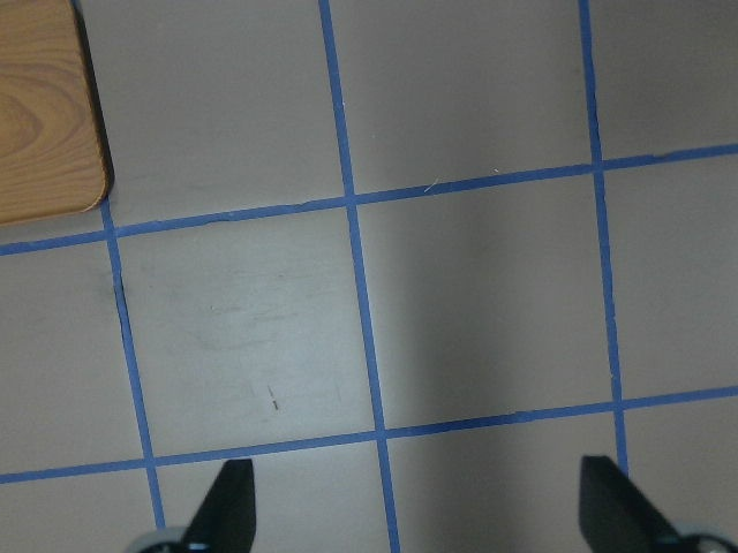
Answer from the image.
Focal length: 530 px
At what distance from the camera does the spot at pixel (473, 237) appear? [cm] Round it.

52

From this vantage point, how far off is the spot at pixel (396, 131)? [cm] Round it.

51

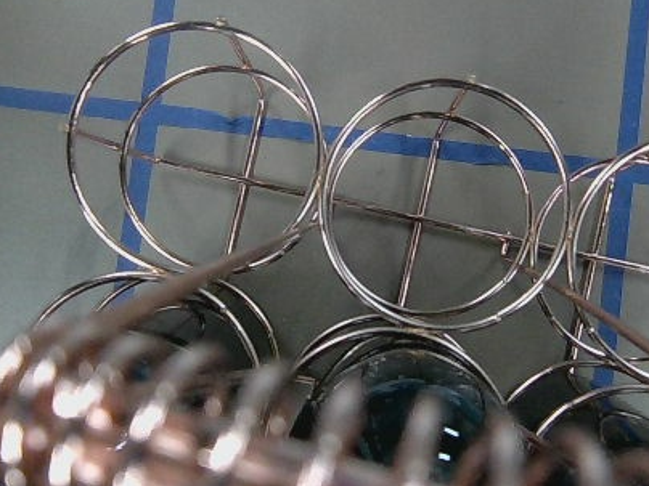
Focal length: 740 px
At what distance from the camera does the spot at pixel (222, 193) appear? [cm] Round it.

37

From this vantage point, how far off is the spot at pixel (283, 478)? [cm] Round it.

15

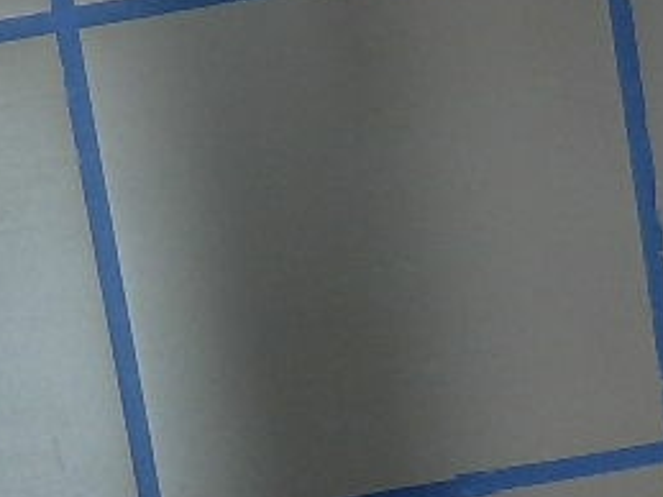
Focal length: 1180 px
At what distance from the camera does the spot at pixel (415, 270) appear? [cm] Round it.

54

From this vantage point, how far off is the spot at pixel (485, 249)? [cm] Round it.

54

